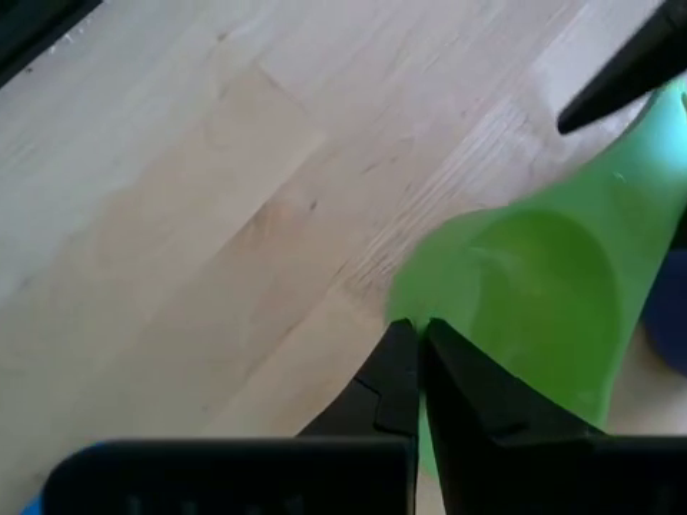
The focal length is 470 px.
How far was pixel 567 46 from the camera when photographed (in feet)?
0.757

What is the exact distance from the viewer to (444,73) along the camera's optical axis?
8.74 inches

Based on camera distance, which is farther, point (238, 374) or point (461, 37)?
point (461, 37)

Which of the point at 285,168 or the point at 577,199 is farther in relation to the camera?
the point at 285,168

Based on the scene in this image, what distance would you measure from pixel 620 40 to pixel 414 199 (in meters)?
0.144

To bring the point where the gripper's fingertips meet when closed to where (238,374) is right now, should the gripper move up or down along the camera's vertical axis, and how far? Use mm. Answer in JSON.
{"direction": "down", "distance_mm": 30}

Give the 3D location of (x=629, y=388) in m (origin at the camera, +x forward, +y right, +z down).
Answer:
(0.221, 0.143, 0.066)

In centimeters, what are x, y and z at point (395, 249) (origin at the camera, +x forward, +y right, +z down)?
(21.3, 2.4, -0.4)

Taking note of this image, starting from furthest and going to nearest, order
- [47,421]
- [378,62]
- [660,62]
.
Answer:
1. [378,62]
2. [47,421]
3. [660,62]

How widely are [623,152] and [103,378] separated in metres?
0.206

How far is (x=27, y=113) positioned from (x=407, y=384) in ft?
0.675

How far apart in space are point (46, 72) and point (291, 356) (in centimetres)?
15.8

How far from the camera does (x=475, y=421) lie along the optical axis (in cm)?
6.0

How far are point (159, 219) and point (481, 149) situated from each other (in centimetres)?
15.1

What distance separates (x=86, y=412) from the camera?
19.4 centimetres

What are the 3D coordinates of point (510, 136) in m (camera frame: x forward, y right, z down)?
(0.224, 0.082, -0.060)

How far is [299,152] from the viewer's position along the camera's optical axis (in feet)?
0.693

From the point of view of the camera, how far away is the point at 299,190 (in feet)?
0.690

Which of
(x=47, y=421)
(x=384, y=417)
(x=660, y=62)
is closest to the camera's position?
(x=384, y=417)

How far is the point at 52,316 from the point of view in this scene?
0.195 metres

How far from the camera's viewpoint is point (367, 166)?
0.703 feet

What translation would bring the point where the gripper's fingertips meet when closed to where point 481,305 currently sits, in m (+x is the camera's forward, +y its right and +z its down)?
(0.020, 0.022, -0.007)

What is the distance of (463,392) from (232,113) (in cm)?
17.8

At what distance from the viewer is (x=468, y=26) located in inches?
8.86

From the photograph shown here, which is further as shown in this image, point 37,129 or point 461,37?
point 461,37

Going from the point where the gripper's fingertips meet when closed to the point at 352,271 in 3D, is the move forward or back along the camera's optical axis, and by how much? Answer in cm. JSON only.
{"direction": "forward", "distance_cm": 10.2}

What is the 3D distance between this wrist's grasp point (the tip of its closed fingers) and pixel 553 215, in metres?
0.052
